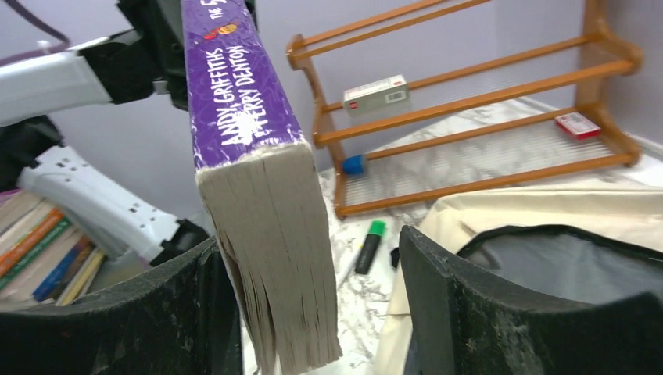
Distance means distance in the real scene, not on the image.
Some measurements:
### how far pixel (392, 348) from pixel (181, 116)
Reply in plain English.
My estimate is 24.1 inches.

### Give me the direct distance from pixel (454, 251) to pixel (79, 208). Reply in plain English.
My estimate is 20.6 inches.

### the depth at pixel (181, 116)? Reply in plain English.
The depth is 28.3 inches.

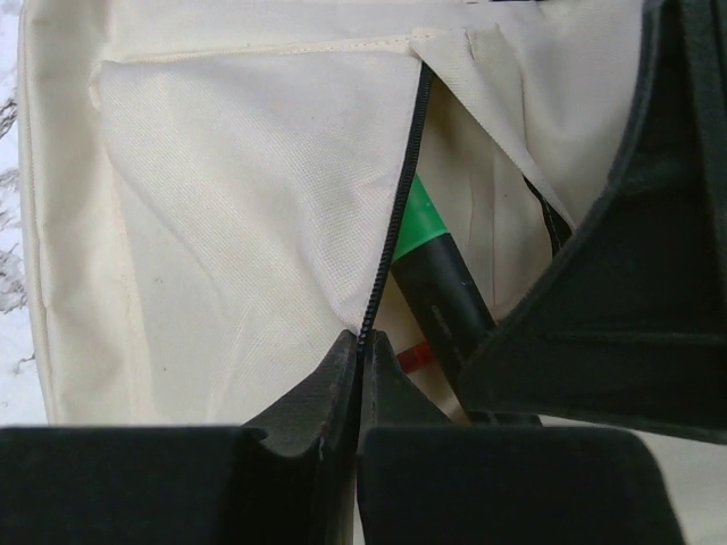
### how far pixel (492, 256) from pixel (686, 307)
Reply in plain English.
My estimate is 4.5 inches.

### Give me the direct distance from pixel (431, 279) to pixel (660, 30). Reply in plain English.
My estimate is 3.7 inches.

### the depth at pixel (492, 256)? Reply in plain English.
The depth is 8.7 inches.

